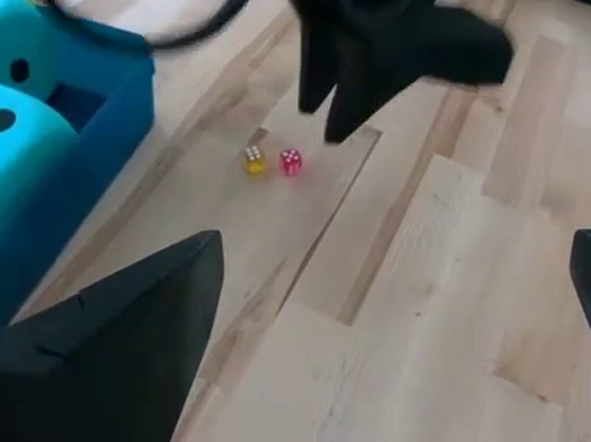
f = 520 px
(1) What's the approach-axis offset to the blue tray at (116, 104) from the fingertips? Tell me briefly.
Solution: 22.4 cm.
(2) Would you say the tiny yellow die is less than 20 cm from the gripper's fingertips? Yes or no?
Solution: no
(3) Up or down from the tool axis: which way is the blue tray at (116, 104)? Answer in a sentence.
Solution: You'd move down.
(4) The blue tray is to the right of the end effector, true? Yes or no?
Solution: no
